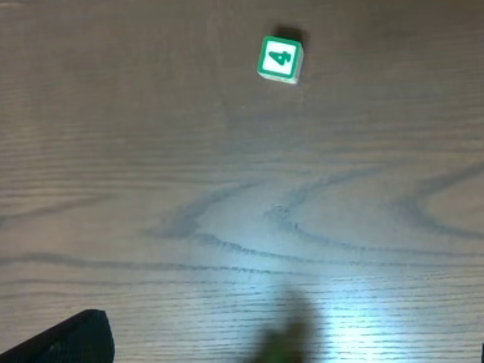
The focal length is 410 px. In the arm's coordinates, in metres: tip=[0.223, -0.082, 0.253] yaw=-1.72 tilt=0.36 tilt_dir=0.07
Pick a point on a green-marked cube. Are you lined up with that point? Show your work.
Green-marked cube: pixel (283, 53)
Spot straight below the gripper: (317, 195)
Offset right in the picture ~ -0.027 m
Offset up in the picture ~ 0.114 m
Picture right, in the arm's axes = (cos(yaw), sin(yaw)) = (cos(-1.72), sin(-1.72)) = (-0.149, -0.989)
Picture up, in the arm's axes = (-sin(yaw), cos(yaw)) = (0.989, -0.149)
Move = offset right * picture right + offset up * picture up = -0.027 * (-0.149, -0.989) + 0.114 * (0.989, -0.149) = (0.117, 0.010) m
Target = tip + move = (0.223, -0.082) + (0.117, 0.010) = (0.340, -0.072) m
Distance to move = sqrt(0.117**2 + 0.010**2) = 0.117 m
Lined up (within 0.02 m)? 0.117 >= 0.02, so no
